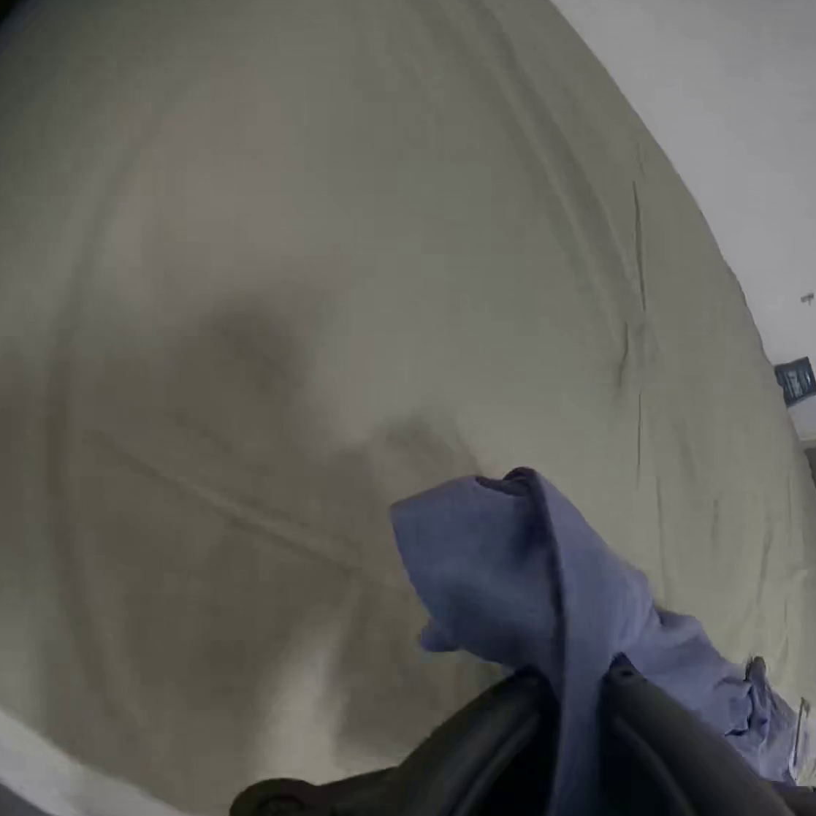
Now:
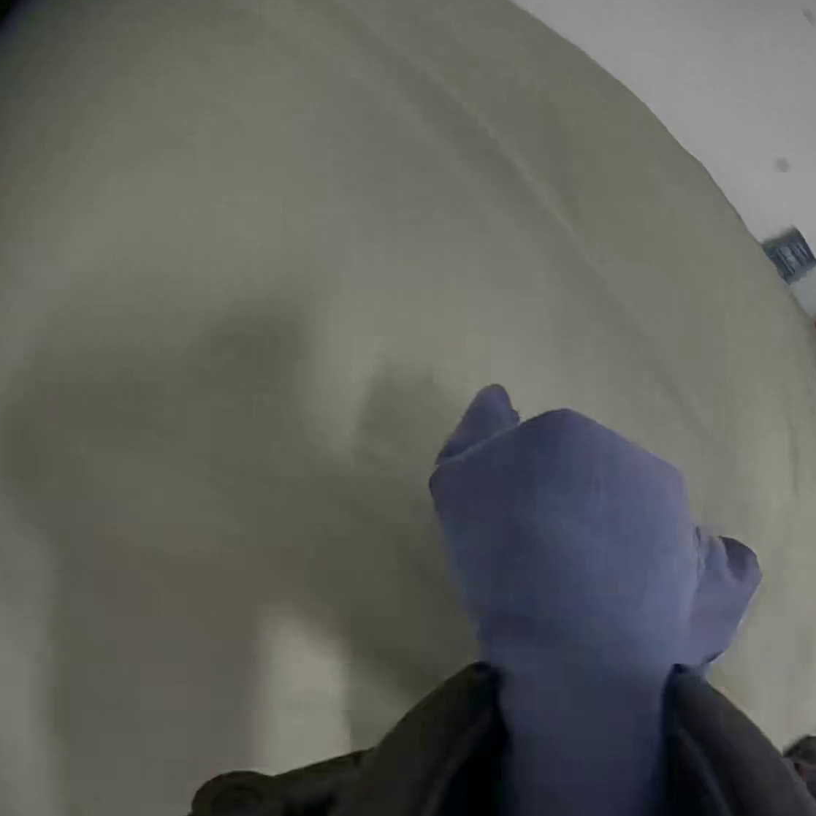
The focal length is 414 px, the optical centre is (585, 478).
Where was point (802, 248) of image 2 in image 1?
[808, 376]
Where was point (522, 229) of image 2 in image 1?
[598, 270]
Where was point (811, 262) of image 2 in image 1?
[812, 391]
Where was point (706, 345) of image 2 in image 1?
[709, 417]
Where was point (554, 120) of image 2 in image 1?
[634, 201]
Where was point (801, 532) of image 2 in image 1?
[757, 611]
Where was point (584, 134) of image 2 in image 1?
[652, 220]
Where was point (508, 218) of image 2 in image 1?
[591, 258]
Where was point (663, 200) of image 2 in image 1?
[700, 295]
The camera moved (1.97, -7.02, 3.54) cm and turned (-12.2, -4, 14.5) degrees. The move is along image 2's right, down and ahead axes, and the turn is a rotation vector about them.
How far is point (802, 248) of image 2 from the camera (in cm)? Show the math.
Match in image 1: (808, 376)
Lens distortion: too large to triangulate
Estimated depth ≈ 105.6 cm
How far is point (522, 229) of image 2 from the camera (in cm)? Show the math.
Match in image 1: (598, 270)
Lens distortion: too large to triangulate
Estimated depth ≈ 22.7 cm
